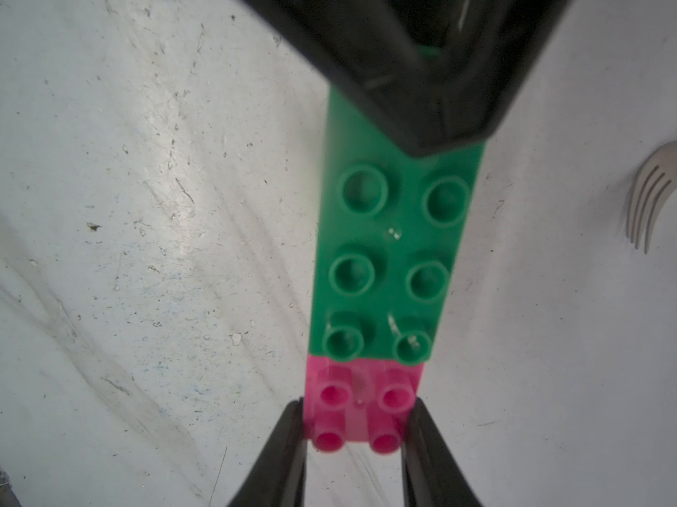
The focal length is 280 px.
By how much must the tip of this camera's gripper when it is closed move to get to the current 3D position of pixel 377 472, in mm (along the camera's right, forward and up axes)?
(28, 142, -122)

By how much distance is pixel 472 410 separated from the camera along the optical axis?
0.21 meters

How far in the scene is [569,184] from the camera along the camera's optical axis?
153mm

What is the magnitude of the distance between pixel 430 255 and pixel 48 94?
18.5 centimetres

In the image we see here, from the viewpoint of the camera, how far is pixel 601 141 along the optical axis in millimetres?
145

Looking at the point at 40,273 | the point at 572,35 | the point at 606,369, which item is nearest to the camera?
the point at 572,35

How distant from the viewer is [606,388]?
21.0 centimetres

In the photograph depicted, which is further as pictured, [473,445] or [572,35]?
[473,445]

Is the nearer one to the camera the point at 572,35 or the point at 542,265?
the point at 572,35

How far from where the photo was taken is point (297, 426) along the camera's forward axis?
81 millimetres

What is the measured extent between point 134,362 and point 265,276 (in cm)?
10.7

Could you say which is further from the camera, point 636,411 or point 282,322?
point 636,411

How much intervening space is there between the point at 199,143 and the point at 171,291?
0.08 meters

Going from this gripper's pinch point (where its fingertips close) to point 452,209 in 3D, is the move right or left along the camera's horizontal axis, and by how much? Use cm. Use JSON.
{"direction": "right", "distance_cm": 1.8}

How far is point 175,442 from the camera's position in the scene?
8.61 inches

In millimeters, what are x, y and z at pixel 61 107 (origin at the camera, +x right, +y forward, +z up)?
(-130, 140, 64)

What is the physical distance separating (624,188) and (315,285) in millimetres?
196

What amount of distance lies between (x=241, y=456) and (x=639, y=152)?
0.32 m

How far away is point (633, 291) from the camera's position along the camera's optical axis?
17.9 cm

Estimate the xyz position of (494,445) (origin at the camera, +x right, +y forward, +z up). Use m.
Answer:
(0.131, 0.230, -0.150)

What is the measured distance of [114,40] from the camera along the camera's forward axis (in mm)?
131

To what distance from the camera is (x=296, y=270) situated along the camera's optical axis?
0.17 m

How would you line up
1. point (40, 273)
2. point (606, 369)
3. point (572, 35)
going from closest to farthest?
point (572, 35) < point (40, 273) < point (606, 369)

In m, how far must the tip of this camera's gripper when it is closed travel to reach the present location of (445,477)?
0.04

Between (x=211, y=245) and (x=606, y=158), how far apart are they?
0.736 ft

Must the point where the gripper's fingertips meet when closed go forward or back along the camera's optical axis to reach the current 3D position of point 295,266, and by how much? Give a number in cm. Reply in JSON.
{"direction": "forward", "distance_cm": 7.5}

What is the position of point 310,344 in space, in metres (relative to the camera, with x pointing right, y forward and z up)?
(-0.007, 0.072, -0.021)
